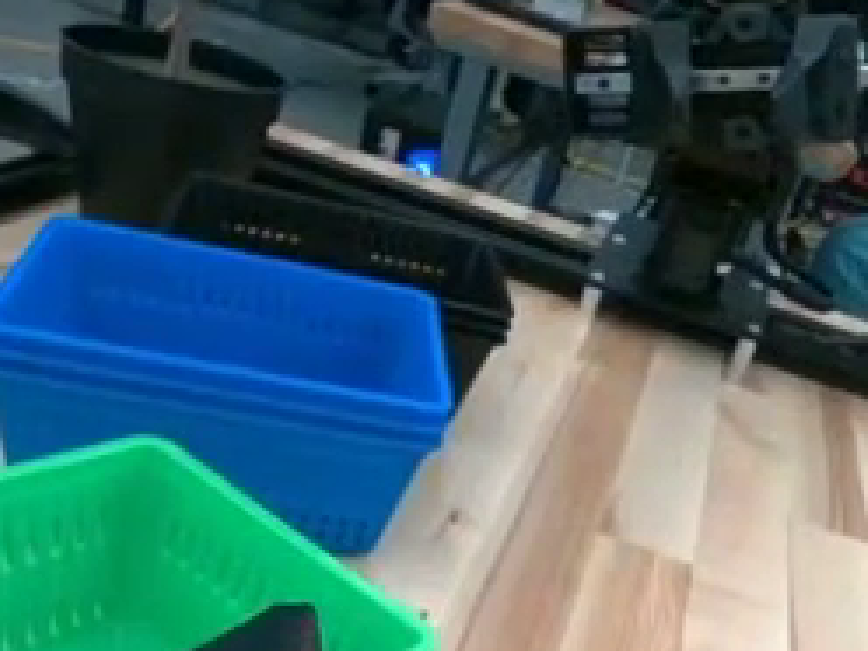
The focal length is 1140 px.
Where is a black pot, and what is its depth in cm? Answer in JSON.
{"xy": [169, 127], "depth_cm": 59.1}
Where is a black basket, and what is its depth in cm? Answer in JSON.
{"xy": [229, 215], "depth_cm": 56.5}
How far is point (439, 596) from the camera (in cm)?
41.9
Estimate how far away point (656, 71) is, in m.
0.570
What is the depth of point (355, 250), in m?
0.588
